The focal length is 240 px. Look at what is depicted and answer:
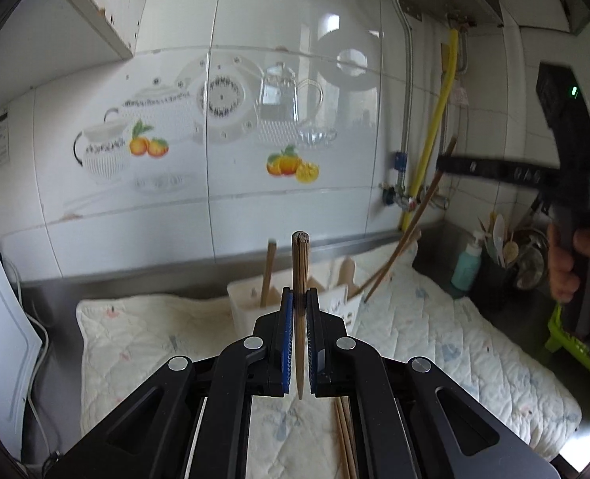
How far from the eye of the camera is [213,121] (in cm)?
32.8

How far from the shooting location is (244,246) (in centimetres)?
44.0

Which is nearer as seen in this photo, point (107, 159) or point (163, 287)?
point (107, 159)

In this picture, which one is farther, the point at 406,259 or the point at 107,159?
the point at 406,259

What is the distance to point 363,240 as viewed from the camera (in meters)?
0.525

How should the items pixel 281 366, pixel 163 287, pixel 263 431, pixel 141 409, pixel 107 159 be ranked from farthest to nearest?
pixel 163 287
pixel 107 159
pixel 263 431
pixel 281 366
pixel 141 409

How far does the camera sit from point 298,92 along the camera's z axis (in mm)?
357

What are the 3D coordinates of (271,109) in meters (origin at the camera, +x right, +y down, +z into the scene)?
(-0.039, -0.210, 0.354)

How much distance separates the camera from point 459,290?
530mm

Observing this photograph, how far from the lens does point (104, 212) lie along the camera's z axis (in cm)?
30.9

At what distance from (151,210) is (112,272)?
0.474 ft

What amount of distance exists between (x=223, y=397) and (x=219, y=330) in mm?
393

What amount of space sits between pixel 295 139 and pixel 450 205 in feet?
1.753

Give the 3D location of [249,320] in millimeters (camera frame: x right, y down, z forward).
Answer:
(-53, 95, 269)

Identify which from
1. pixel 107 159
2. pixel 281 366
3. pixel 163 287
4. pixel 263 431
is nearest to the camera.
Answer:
pixel 281 366

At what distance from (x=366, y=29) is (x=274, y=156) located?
1.103ft

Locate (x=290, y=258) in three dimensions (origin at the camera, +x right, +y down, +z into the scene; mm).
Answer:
(-9, 35, 461)

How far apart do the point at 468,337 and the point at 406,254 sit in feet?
0.899

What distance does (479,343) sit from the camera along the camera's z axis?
346 mm

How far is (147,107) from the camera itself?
276 mm

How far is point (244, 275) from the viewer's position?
437 millimetres

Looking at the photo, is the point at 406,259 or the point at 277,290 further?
the point at 406,259

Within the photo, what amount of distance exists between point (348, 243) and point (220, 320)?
0.304 meters
